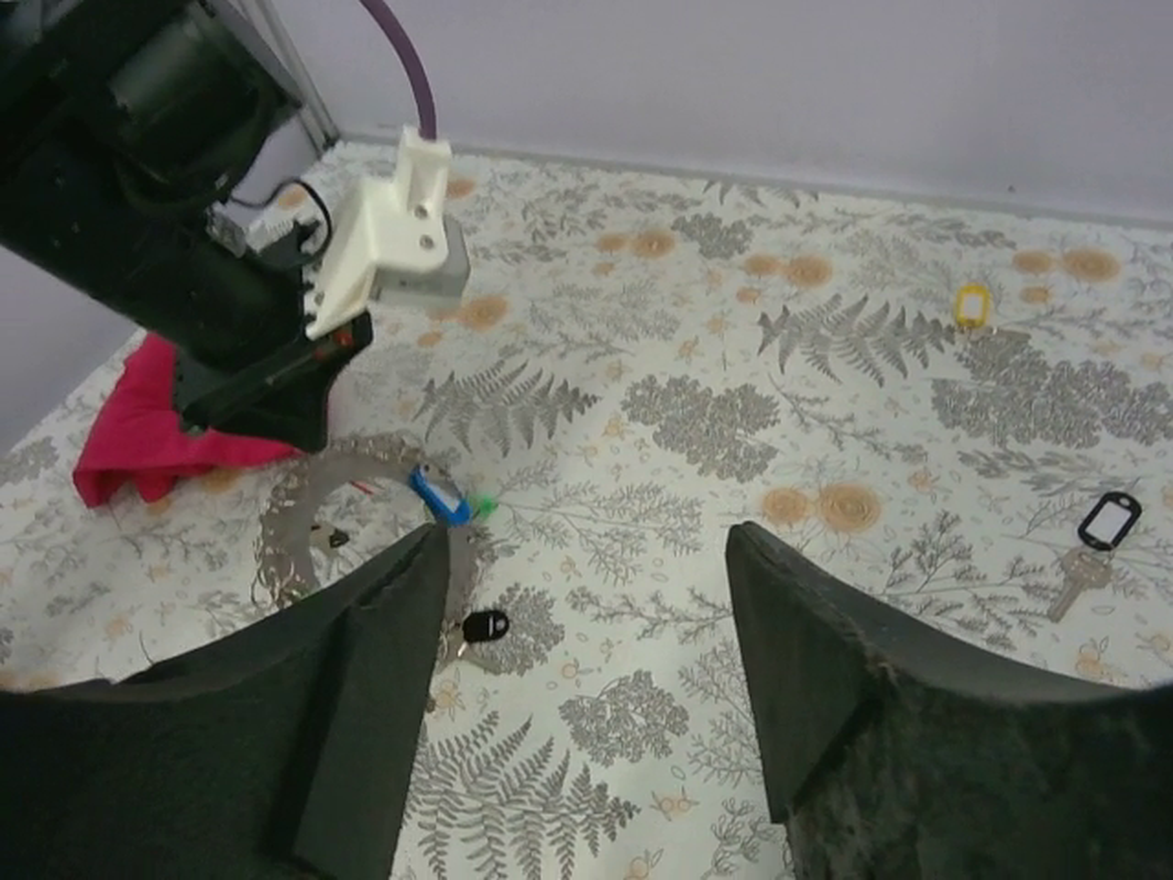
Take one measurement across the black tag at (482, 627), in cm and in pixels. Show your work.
Actual size ≈ 3.1 cm
Endpoints: (462, 627), (508, 627)
Size in pixels = 508 - 462 = 46 px
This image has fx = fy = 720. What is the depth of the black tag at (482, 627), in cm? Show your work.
Distance from the camera = focal length * actual size / size in pixels = 720 * 3.1 / 46 = 48.5 cm
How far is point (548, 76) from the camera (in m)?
0.749
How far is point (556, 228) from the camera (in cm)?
71.9
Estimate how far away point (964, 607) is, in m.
0.421
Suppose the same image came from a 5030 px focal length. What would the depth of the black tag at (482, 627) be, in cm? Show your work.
Distance from the camera = focal length * actual size / size in pixels = 5030 * 3.1 / 46 = 339.0 cm
